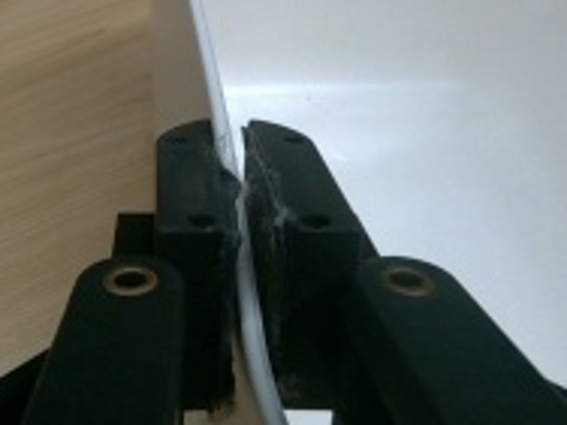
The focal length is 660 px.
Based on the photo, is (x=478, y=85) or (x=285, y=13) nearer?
(x=285, y=13)

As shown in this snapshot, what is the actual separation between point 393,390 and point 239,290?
2.5 centimetres

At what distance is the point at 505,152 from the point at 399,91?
0.053 metres

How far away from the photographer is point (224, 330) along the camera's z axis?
81mm

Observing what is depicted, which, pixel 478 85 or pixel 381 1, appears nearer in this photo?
pixel 381 1

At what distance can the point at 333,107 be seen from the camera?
30.8 cm

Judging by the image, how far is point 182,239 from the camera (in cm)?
7.8

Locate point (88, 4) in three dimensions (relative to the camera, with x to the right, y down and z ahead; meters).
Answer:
(-0.111, -0.119, 0.355)

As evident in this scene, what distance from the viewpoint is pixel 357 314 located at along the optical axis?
0.244 feet

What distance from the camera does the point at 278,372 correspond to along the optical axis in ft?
0.273

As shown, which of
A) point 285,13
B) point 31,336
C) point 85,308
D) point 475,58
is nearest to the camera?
point 85,308

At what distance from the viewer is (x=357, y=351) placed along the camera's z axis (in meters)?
0.074

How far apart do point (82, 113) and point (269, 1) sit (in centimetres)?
10.1

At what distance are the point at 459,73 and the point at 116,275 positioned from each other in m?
0.277

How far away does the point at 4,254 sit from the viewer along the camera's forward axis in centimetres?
24.2

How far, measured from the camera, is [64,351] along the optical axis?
0.061 m

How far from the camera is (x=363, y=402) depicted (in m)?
0.074

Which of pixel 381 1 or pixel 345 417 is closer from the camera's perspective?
pixel 345 417

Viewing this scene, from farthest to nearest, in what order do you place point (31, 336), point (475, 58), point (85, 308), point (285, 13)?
point (475, 58)
point (285, 13)
point (31, 336)
point (85, 308)

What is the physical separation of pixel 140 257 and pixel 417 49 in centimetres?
26.4

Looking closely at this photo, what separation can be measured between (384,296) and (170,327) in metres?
0.023

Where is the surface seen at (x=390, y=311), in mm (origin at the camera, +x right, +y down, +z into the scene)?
(11, 10, 71)

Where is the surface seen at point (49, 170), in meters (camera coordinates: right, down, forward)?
(-0.101, -0.018, 0.273)
